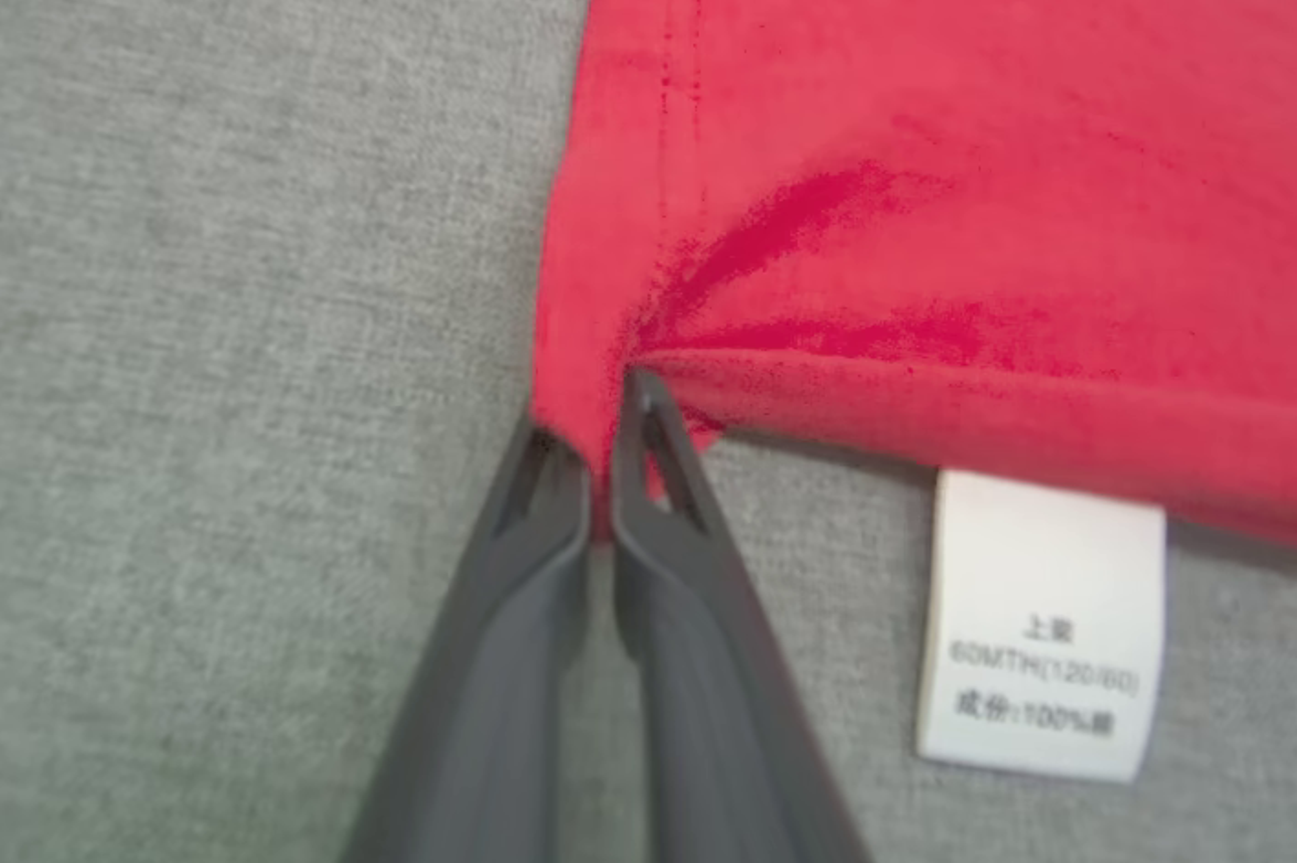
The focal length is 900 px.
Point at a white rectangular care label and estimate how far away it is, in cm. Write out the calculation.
Pixel: (1041, 626)
Edges: (1029, 774), (1057, 490)
Span in the image = sqrt((1057 - 1029)^2 + (774 - 490)^2) = 285 px
Physical span: about 3.2 cm
Depth = focal length * physical span / span in the image = 900 * 3.2 / 285 = 10.1 cm
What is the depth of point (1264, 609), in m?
0.110
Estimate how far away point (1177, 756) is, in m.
0.100
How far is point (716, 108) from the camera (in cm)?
12.9
